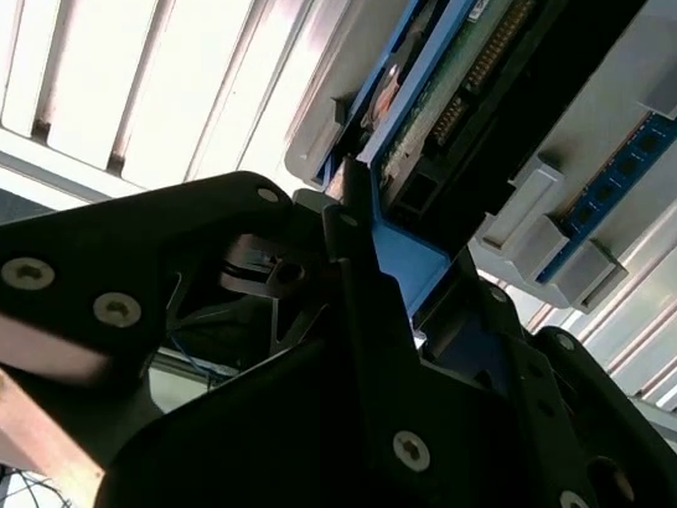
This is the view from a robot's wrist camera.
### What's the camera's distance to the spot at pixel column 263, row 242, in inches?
4.0 inches

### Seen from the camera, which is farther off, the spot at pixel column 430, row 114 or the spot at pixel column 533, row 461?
the spot at pixel column 430, row 114

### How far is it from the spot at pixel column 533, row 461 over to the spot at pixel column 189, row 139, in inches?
9.5 inches

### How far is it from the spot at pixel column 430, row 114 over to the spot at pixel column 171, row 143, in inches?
7.5 inches

